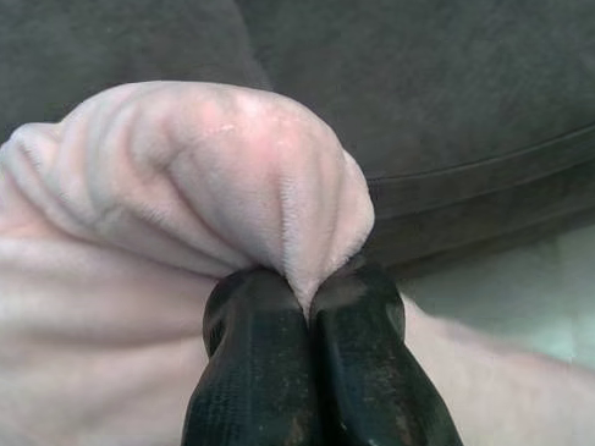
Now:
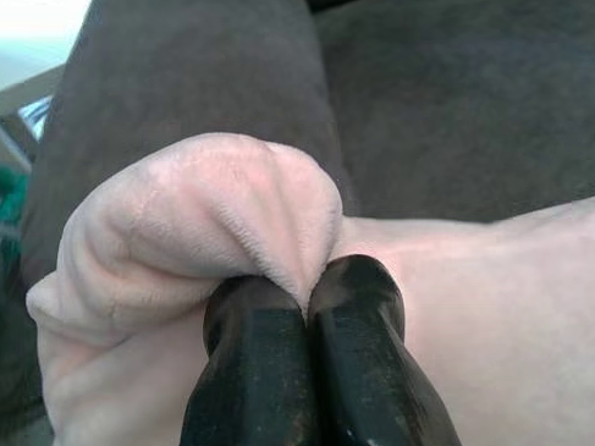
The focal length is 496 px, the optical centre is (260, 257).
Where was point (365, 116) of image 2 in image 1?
[272, 7]
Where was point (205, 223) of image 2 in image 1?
moved
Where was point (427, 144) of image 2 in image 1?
[337, 28]
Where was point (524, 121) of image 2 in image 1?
out of view
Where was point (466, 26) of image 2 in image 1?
out of view
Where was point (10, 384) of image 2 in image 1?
out of view
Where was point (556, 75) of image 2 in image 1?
out of view
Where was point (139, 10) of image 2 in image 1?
out of view
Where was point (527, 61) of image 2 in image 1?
out of view
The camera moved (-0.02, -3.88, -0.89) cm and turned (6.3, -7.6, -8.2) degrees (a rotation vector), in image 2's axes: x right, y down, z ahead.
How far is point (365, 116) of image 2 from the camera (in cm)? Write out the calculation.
In image 1: (272, 7)
Lens distortion: small
Corrected for the turn = (272, 7) rotated by (-6.3, 7.6, 8.2) degrees = (367, 77)
Parallax in y = 77 - 116 = -39 px
Pixels from centre = 77 - 257 = -180 px
Depth = (focal length * move down - pixels from centre * move ahead) / parallax = (496 * (-3.88) - (-180) * (-0.89)) / (-39) = (-1924.48 - 160.2) / (-39) = -2084.68 / (-39) = 53.5 cm
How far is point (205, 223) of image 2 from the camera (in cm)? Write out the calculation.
In image 1: it moved, so can't triangulate
Depth by eye: about 8.8 cm
